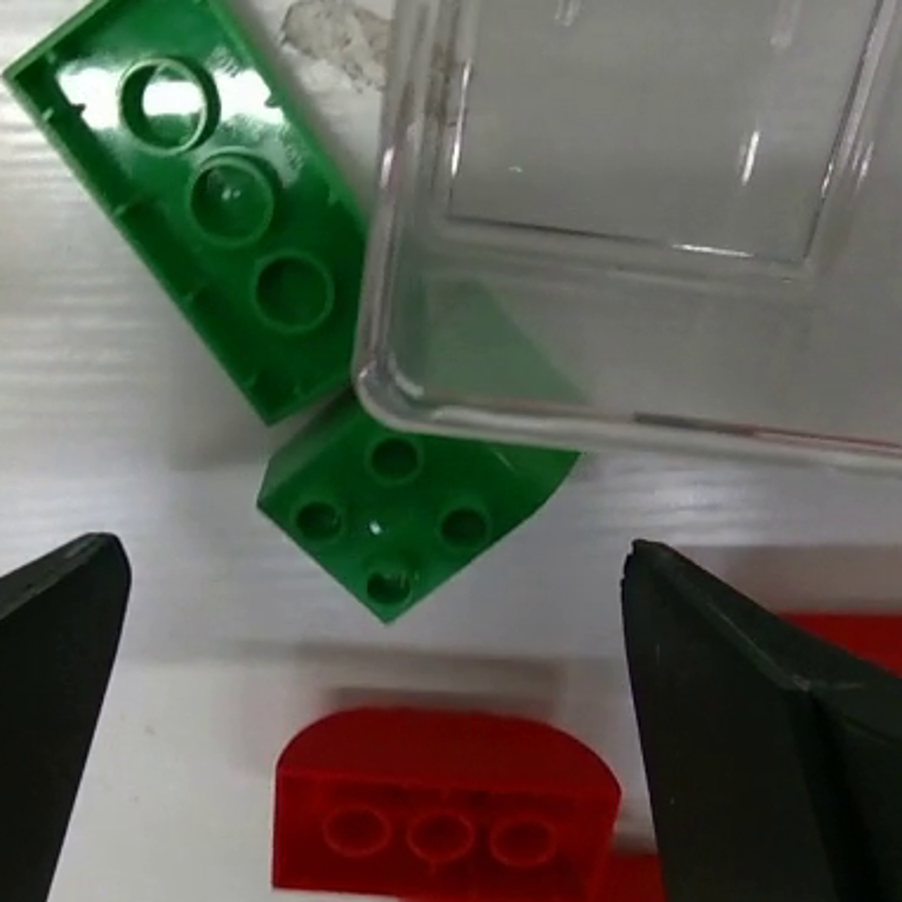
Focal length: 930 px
Query: Estimate the left/right move needed to align the gripper with the green brick at 151,93.
Result: 2.9 centimetres to the left
Query: tcp to the green brick at 151,93 along the approach axis, how far
Result: 4.2 centimetres
